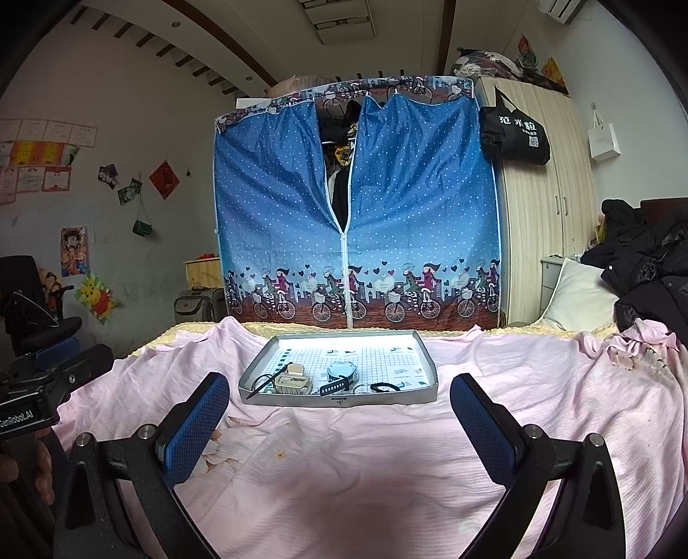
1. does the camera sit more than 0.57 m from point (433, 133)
yes
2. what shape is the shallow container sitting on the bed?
rectangular
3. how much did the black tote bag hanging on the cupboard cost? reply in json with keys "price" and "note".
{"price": null, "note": "can't tell the price from a photo"}
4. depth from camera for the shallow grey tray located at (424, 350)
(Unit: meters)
0.520
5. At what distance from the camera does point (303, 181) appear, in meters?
1.199
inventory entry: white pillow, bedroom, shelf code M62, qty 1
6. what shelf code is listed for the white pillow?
shelf code M62
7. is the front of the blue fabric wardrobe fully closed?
no, it's partly open at the top.
